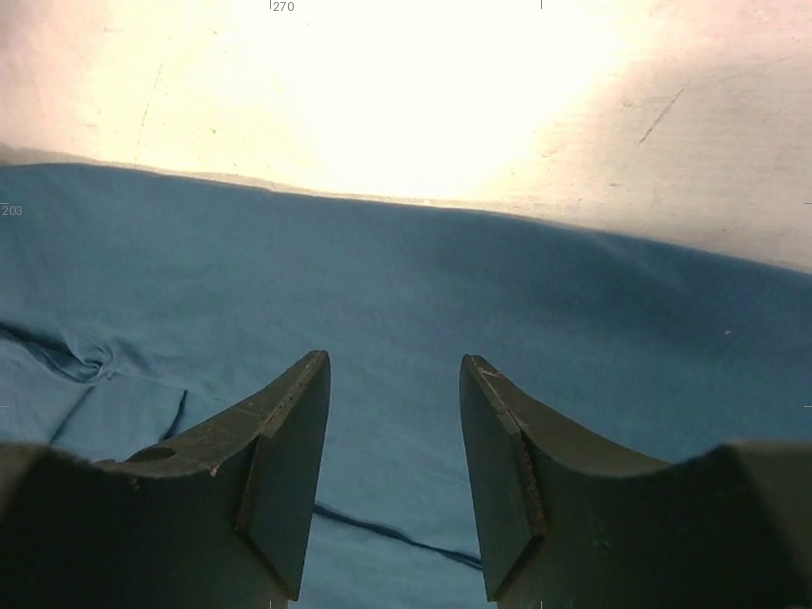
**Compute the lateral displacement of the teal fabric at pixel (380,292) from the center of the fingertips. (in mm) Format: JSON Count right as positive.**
{"right_mm": -7}

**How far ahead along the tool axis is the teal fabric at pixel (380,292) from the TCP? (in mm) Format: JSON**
{"result_mm": 59}

